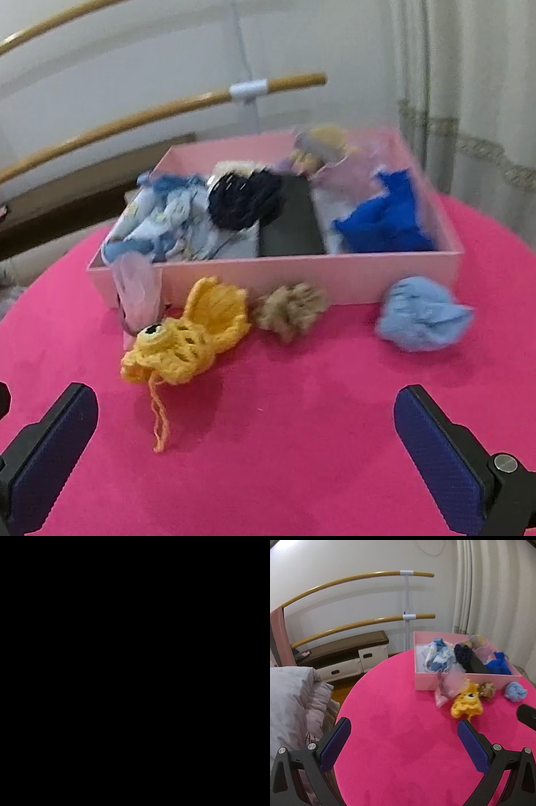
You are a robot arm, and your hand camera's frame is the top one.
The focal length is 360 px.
What's the small tan fuzzy scrunchie at (291, 308)'s width? Answer in a sentence.
=> The width of the small tan fuzzy scrunchie at (291, 308) is 50 millimetres.
From where this photo was taken, how far away is the shallow pink cardboard box at (306, 276)? Answer in a sentence.
=> Relative to the camera, the shallow pink cardboard box at (306, 276) sits at a depth of 245 millimetres.
Checking: how far is the sheer pale pink pouch at (137, 287) from my camera right now? Answer in a sentence.
=> In this image, the depth of the sheer pale pink pouch at (137, 287) is roughly 222 millimetres.
Tell me the distance from the viewpoint to the small tan fuzzy scrunchie at (291, 308). Answer in a sentence.
=> Measured from the camera, the small tan fuzzy scrunchie at (291, 308) is 236 millimetres away.
